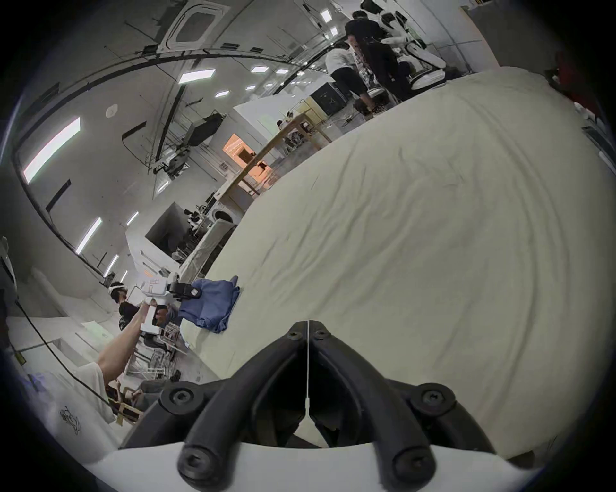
Q1. Does the point at (212, 296) fall at a range of less than 0.86 meters from the camera? Answer yes or no.
A1. Yes.

Q2. Please report the distance between the lens and the point at (265, 313). Tell me briefly.
A2. 0.333 meters or so.

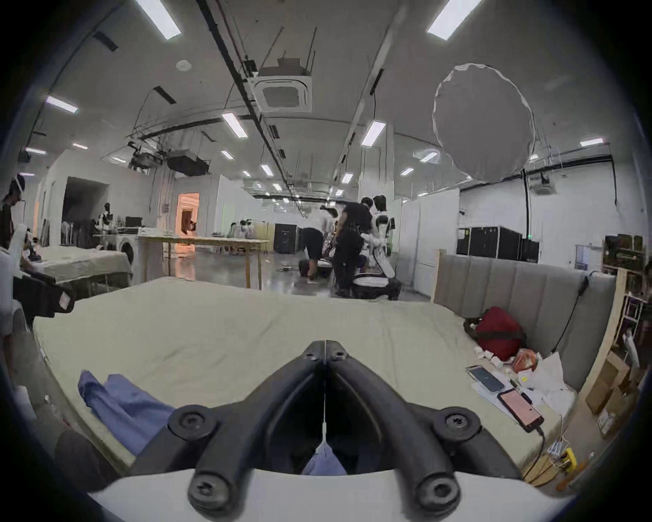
Q3. Does the point at (414, 216) fall at a range of less than 2 meters from the camera? Answer yes or no.
A3. No.

Q4. Please report the distance between the lens and the point at (242, 343). Tell me briefly.
A4. 0.541 meters or so.

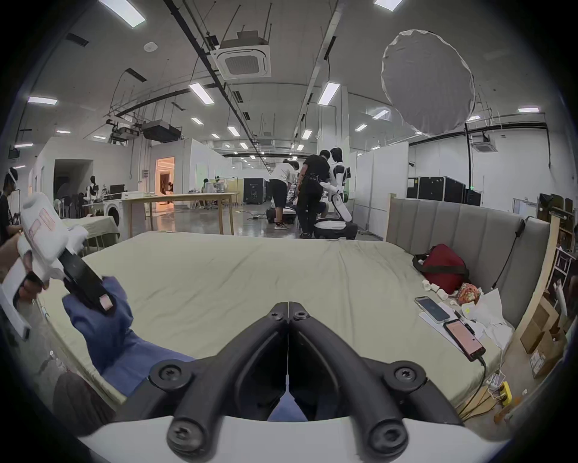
Q5. Does the point at (381, 165) fall at a range of less than 1 meter from the camera? Answer yes or no.
A5. No.

Q6. Please report the distance between the lens and the point at (405, 155). Tell me briefly.
A6. 2.128 meters or so.

